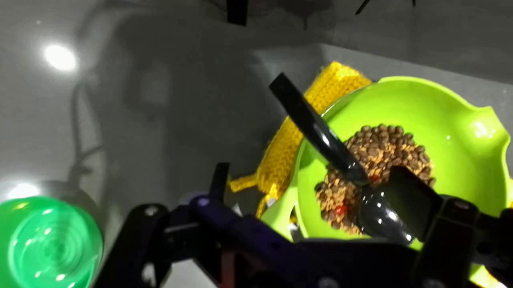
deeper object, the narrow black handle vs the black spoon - The black spoon.
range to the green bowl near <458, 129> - 11 inches.
